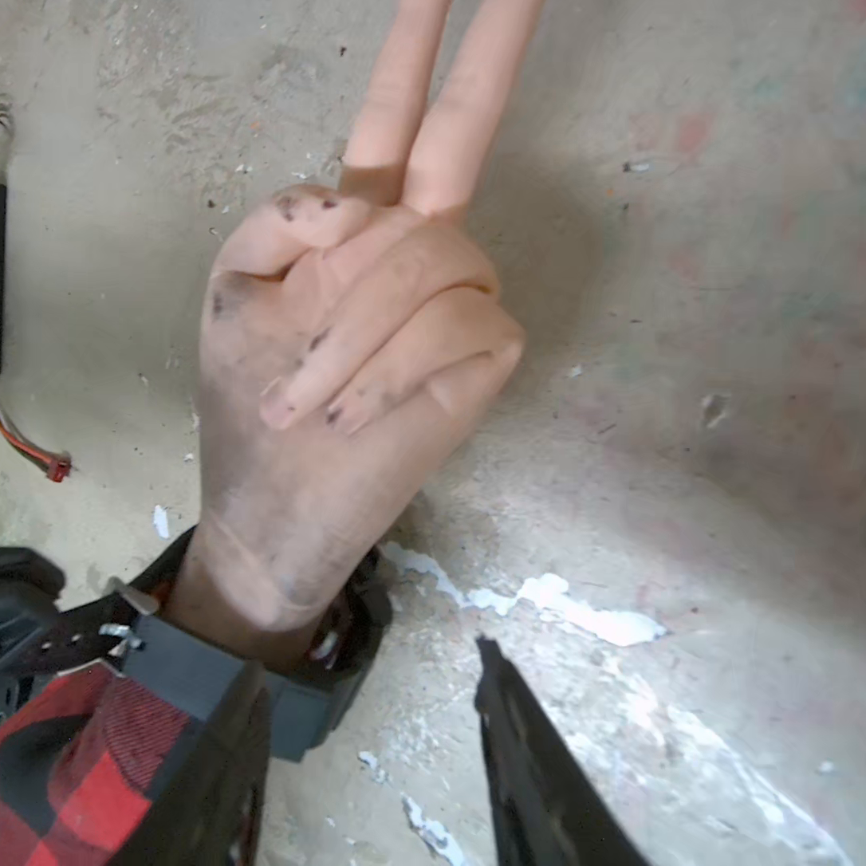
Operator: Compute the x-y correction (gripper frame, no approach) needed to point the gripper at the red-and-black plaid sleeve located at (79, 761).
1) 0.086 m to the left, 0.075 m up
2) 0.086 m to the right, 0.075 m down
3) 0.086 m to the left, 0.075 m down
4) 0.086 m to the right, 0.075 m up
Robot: 3
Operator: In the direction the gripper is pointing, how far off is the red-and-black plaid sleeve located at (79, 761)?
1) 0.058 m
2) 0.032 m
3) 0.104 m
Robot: 2
